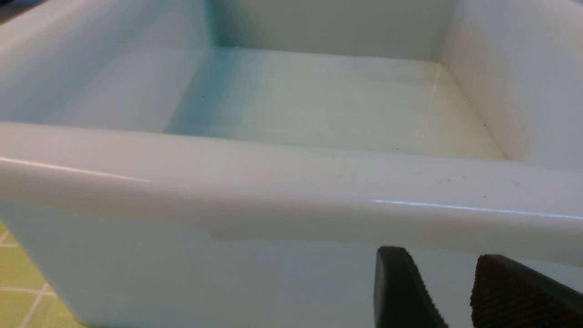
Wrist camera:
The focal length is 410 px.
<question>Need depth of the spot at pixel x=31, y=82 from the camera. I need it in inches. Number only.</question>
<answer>7.9</answer>
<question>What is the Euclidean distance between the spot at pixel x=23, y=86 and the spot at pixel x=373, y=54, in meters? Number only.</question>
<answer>0.439</answer>
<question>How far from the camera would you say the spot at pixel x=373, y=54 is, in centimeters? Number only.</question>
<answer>54.8</answer>
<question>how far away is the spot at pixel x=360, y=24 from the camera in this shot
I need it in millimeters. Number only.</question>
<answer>524</answer>
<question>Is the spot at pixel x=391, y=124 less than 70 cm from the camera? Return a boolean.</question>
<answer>True</answer>
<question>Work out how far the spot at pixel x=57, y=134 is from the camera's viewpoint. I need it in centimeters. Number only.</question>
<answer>12.7</answer>
